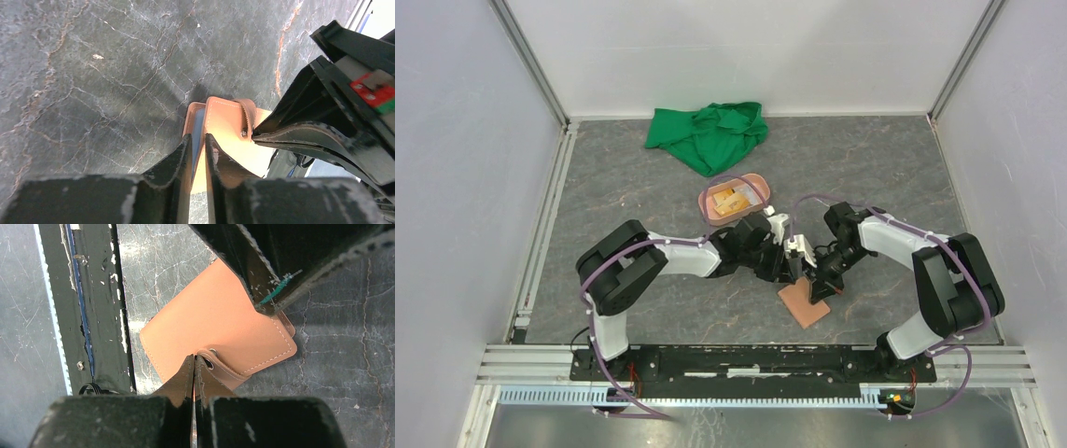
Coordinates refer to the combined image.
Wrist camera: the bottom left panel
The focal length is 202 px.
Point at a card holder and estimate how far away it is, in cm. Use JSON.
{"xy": [218, 312], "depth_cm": 13.7}
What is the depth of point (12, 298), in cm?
30.0
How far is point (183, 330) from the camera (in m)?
0.155
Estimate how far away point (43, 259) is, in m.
0.245
